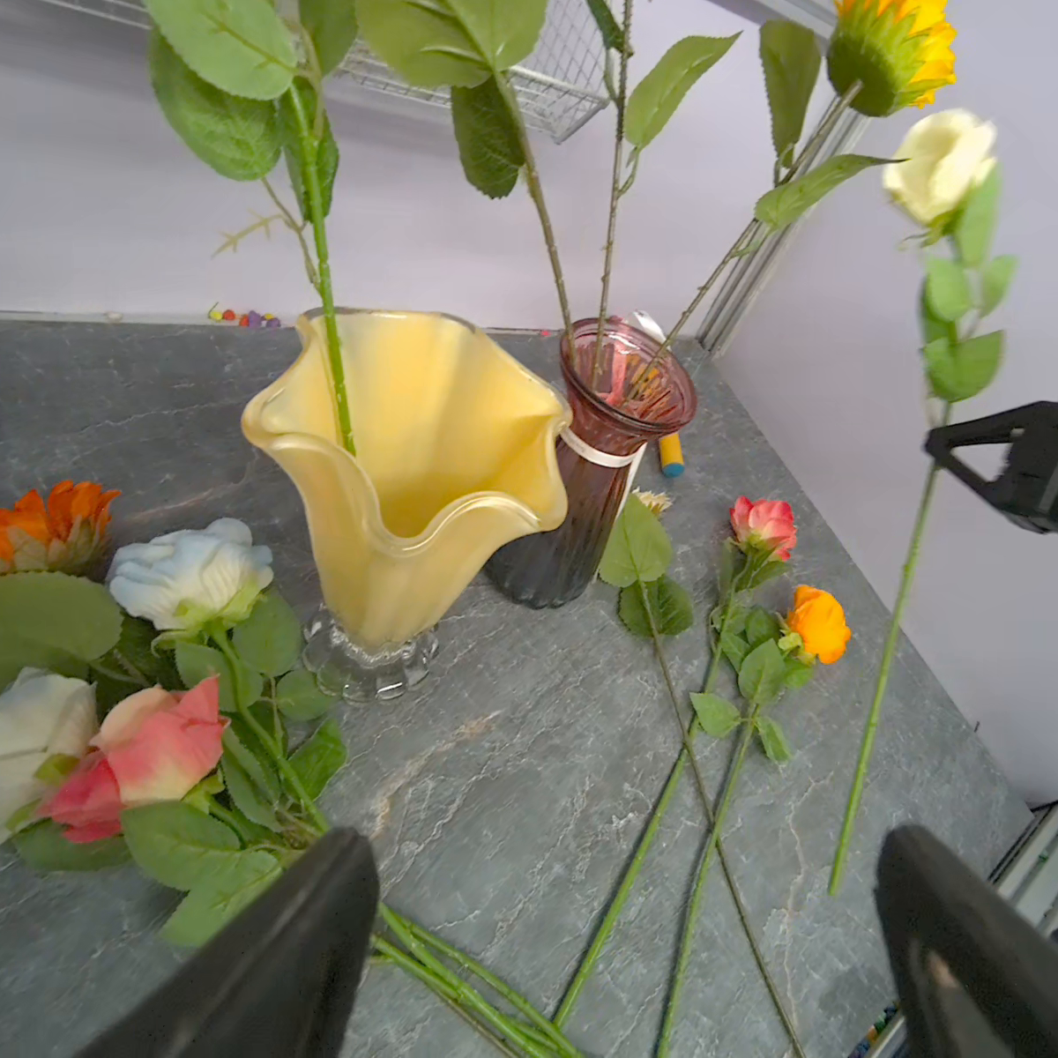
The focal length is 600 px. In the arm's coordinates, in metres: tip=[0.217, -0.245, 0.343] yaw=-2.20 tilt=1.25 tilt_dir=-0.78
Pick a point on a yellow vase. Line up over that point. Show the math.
Yellow vase: at (429, 534)
Going straight down, the gripper lands at: (353, 1032)
Offset right in the image ≈ -0.037 m (measured in the arm's xy plane; from this camera angle, the point appears right of the landing spot)
Offset up in the image ≈ 0.130 m
Image right, in the arm's axes = (cos(yaw), sin(yaw)) = (cos(-2.20), sin(-2.20)) = (-0.589, -0.808)
Image up, in the arm's axes = (-sin(yaw), cos(yaw)) = (0.808, -0.589)
Move = offset right × image right + offset up × image up = -0.037 × (-0.589, -0.808) + 0.130 × (0.808, -0.589) = (0.127, -0.047) m
Goal = tip + move = (0.217, -0.245) + (0.127, -0.047) = (0.344, -0.292) m
Distance to move = √(0.127² + (-0.047)²) = 0.135 m
Lined up already (within 0.02 m)? 0.135 ≥ 0.02, so no
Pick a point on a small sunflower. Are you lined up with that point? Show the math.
Small sunflower: at (888, 56)
Going straight down, the gripper lands at: (353, 1032)
Offset right in the image ≈ 0.134 m
Offset up in the image ≈ 0.392 m
Image right, in the arm's axes = (cos(yaw), sin(yaw)) = (cos(-2.20), sin(-2.20)) = (-0.589, -0.808)
Image up, in the arm's axes = (-sin(yaw), cos(yaw)) = (0.808, -0.589)
Move = offset right × image right + offset up × image up = 0.134 × (-0.589, -0.808) + 0.392 × (0.808, -0.589) = (0.238, -0.339) m
Goal = tip + move = (0.217, -0.245) + (0.238, -0.339) = (0.455, -0.584) m
Distance to move = √(0.238² + (-0.339)²) = 0.414 m
Lined up (within 0.02 m)? 0.414 ≥ 0.02, so no
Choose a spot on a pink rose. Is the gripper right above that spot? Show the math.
Pink rose: at (153, 755)
Going straight down, the gripper lands at: (353, 1032)
Offset right in the image ≈ -0.130 m
Offset up in the image ≈ 0.094 m
Image right, in the arm's axes = (cos(yaw), sin(yaw)) = (cos(-2.20), sin(-2.20)) = (-0.589, -0.808)
Image up, in the arm's axes = (-sin(yaw), cos(yaw)) = (0.808, -0.589)
Move = offset right × image right + offset up × image up = -0.130 × (-0.589, -0.808) + 0.094 × (0.808, -0.589) = (0.153, 0.050) m
Goal = tip + move = (0.217, -0.245) + (0.153, 0.050) = (0.370, -0.195) m
Distance to move = √(0.153² + 0.050²) = 0.161 m
Lined up (within 0.02 m)? 0.161 ≥ 0.02, so no
